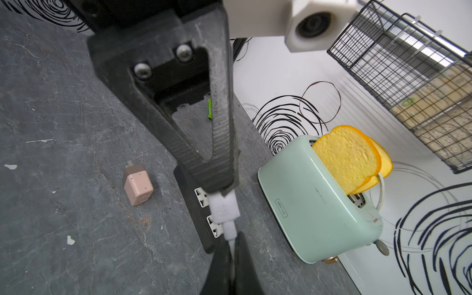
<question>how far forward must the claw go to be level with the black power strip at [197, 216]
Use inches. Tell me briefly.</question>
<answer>5.4 inches or so.</answer>
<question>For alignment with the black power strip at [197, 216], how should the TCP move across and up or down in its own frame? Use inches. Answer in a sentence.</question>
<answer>To line the gripper up with the black power strip at [197, 216] in its own frame, it should move 2.3 inches to the left and 5.3 inches down.</answer>
